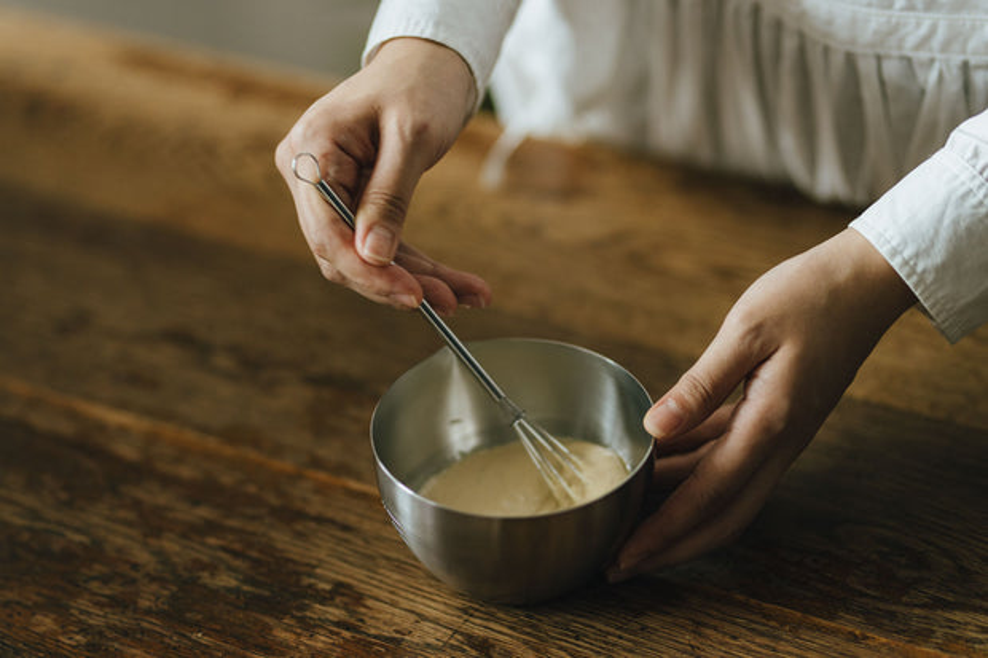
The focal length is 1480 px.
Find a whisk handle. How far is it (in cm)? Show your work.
Pixel: (423, 306)
Endpoints: (295, 156), (515, 418)
Span in pixels = sqrt((515 - 295)**2 + (418 - 156)**2) = 342 px
Physical span ~ 13.6 cm
Distance = focal length * physical span / span in pixels = 1480 * 13.6 / 342 = 58.9 cm
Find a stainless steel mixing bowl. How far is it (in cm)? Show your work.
Pixel: (477, 423)
Endpoints: (384, 505), (649, 403)
Span in pixels = sqrt((649 - 384)**2 + (505 - 403)**2) = 284 px
Physical span ~ 11.9 cm
Distance = focal length * physical span / span in pixels = 1480 * 11.9 / 284 = 62.0 cm
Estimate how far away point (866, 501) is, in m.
0.634
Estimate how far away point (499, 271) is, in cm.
80.4
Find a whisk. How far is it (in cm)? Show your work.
Pixel: (528, 430)
Endpoints: (295, 156), (576, 501)
Span in pixels = sqrt((576 - 295)**2 + (501 - 156)**2) = 445 px
Physical span ~ 18.5 cm
Distance = focal length * physical span / span in pixels = 1480 * 18.5 / 445 = 61.5 cm
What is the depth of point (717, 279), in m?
0.779
